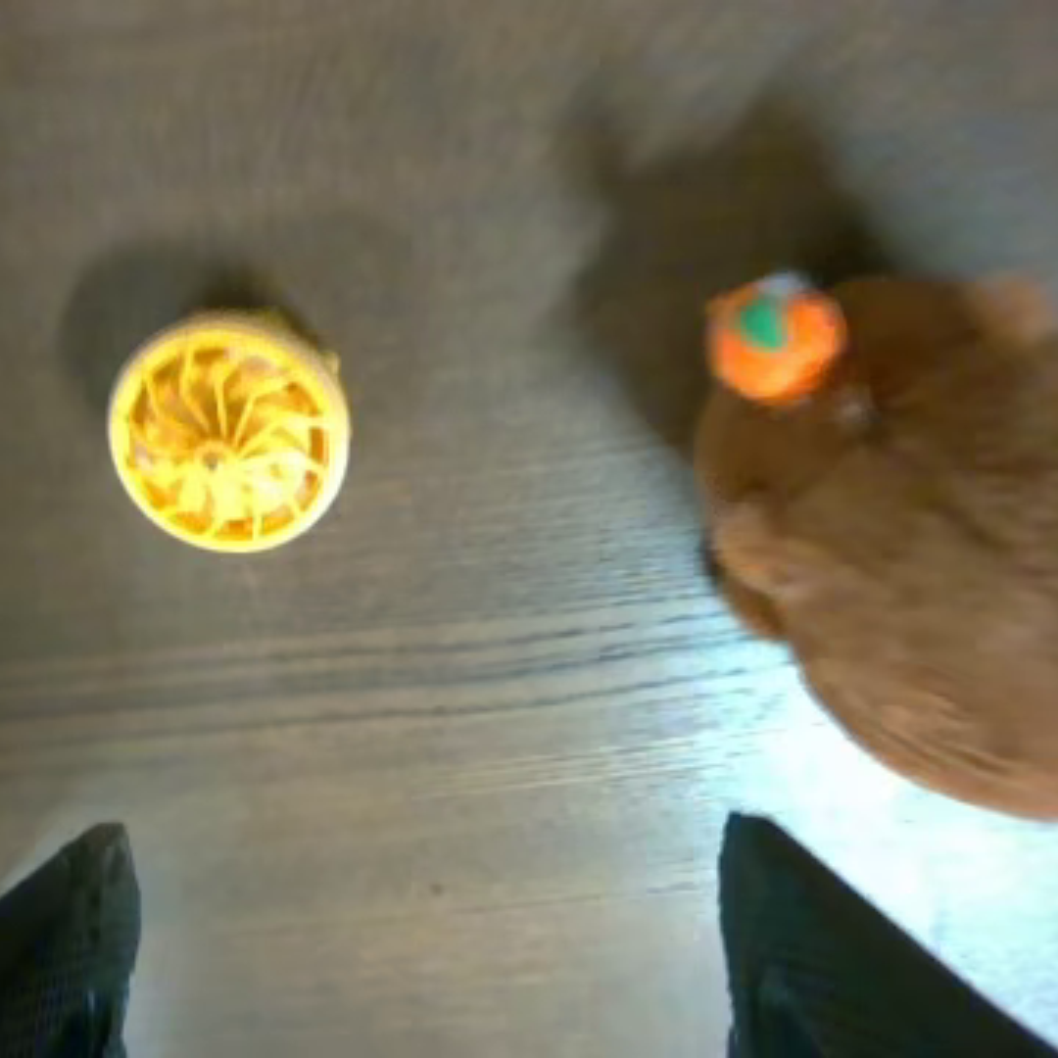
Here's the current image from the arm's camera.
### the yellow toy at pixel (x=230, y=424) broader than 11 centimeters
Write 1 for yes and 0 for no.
0

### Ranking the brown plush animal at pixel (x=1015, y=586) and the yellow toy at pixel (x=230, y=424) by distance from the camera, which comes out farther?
the yellow toy

